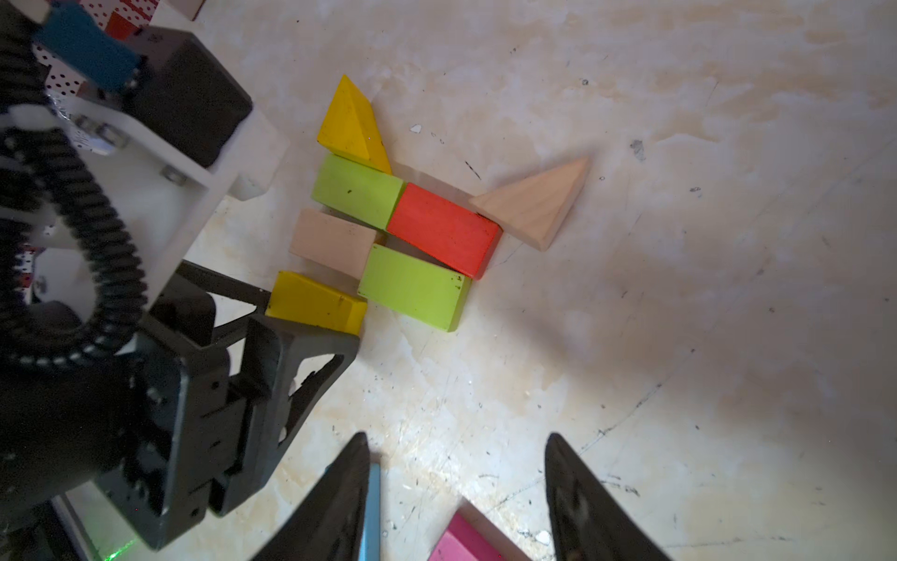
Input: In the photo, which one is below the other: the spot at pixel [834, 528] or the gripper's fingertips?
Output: In the photo, the spot at pixel [834, 528] is below the gripper's fingertips.
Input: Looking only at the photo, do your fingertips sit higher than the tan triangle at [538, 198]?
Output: No.
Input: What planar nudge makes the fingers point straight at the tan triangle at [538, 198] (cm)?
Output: Correction is 3.9cm right and 5.3cm up.
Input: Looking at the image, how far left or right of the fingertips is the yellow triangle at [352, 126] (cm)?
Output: Close to 5.8cm left.
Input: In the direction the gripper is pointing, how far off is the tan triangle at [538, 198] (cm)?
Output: 8.1cm from the fingertips.
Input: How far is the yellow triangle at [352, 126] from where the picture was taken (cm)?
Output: It's roughly 18.2cm from the lens.
